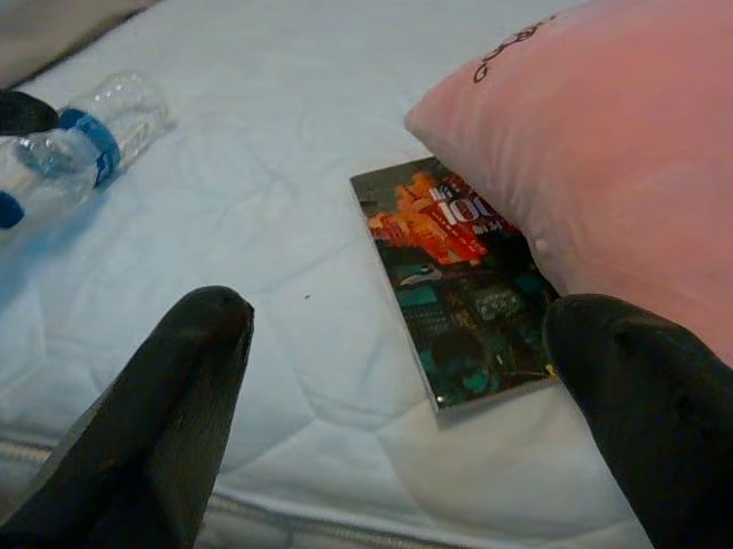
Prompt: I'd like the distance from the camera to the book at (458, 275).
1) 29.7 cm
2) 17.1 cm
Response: 1) 29.7 cm

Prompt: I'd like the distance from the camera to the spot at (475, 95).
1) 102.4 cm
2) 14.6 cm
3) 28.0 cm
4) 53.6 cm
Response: 3) 28.0 cm

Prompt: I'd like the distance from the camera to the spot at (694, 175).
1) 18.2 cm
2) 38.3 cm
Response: 1) 18.2 cm

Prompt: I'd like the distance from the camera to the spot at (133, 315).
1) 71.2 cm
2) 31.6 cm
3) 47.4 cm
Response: 2) 31.6 cm

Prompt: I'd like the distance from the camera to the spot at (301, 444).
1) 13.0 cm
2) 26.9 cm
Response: 2) 26.9 cm

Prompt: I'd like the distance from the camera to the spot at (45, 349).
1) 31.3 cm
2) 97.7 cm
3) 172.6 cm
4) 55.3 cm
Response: 1) 31.3 cm

